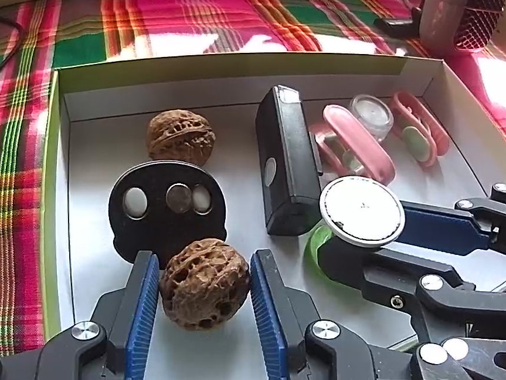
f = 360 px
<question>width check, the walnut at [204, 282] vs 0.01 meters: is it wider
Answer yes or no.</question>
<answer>Yes.</answer>
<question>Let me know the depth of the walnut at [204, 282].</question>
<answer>Approximately 0.106 meters.</answer>
